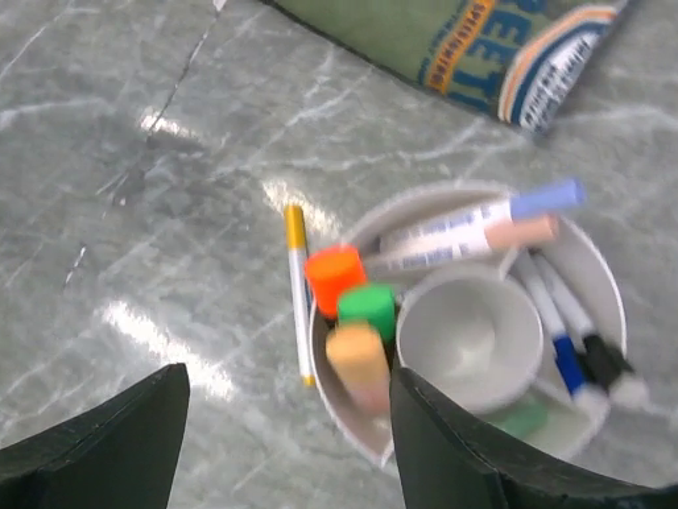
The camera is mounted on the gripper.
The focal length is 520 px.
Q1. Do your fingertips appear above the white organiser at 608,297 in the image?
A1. No.

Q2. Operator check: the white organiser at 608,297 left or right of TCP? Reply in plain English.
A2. Looks like right.

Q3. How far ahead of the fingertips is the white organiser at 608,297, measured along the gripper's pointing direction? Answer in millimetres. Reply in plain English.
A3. The white organiser at 608,297 is 82 mm ahead.

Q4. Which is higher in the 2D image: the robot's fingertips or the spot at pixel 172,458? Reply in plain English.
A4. The robot's fingertips are higher in the 2D image.

